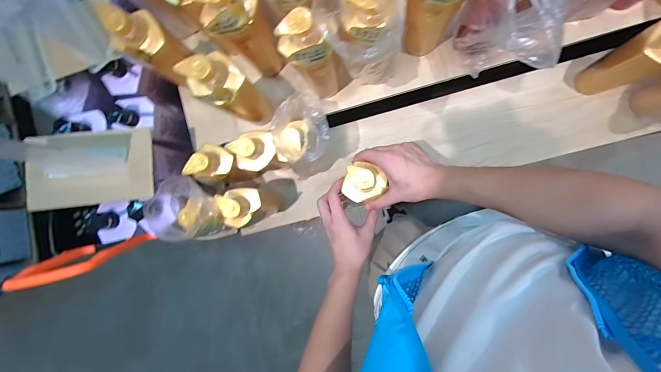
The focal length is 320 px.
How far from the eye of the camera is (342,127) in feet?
2.519

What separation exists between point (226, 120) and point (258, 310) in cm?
114.9

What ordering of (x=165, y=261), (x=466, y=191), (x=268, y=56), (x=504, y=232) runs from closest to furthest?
(x=504, y=232) → (x=466, y=191) → (x=268, y=56) → (x=165, y=261)

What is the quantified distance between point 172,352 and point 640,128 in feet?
6.781

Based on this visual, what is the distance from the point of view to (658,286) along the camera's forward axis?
236 millimetres

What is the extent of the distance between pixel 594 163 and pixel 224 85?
4.855 feet

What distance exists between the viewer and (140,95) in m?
0.625

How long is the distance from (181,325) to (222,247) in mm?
539

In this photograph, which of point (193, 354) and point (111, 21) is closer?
point (111, 21)

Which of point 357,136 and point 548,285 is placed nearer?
point 548,285

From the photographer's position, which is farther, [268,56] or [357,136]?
[357,136]

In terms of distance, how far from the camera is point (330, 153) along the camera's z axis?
0.773 m

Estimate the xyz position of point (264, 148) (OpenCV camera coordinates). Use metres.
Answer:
(-0.122, -0.070, 0.594)

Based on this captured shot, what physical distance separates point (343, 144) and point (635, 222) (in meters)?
0.567

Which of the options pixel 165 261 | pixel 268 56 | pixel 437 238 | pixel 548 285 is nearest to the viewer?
pixel 548 285

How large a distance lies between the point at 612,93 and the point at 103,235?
1.106 m

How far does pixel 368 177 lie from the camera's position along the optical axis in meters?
0.527

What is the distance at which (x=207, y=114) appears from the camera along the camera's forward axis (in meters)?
0.673

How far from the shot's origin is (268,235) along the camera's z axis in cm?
144.8

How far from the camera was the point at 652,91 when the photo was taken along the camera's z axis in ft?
2.197

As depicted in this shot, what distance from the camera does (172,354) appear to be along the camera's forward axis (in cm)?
169.2

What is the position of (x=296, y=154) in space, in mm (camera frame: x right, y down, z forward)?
(-57, -54, 538)

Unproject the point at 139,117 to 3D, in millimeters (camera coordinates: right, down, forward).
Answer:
(-368, -132, 619)
